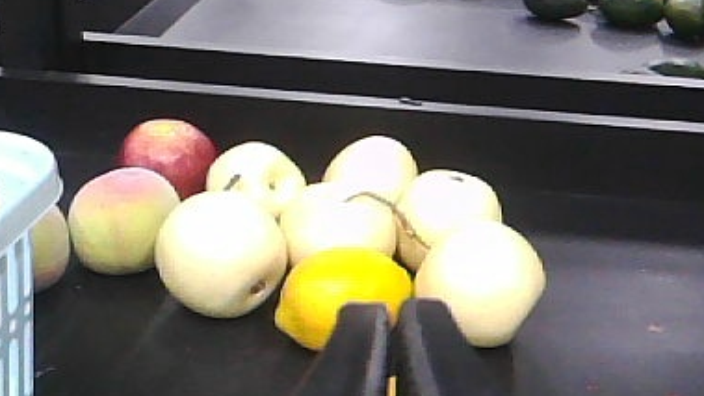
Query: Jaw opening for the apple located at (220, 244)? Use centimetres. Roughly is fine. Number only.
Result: 8
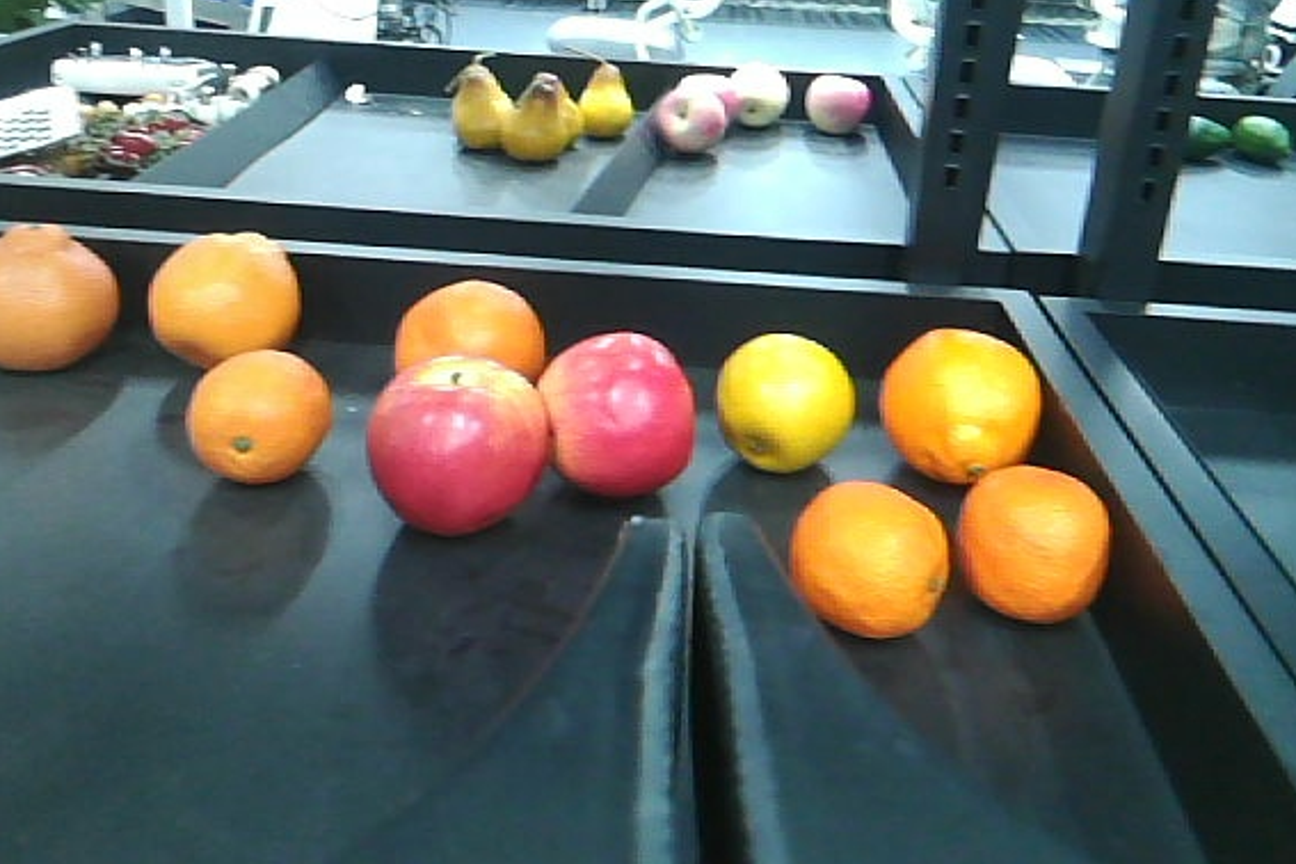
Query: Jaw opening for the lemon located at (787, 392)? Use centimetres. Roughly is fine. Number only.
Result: 8
